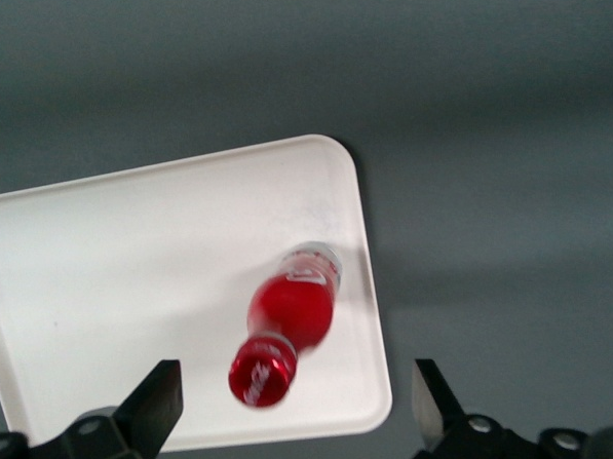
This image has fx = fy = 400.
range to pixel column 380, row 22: 31.0cm.
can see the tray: Yes.
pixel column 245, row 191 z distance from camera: 34.2cm.
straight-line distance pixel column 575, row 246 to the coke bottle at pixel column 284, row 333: 26.5cm.
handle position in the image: Not in the image.
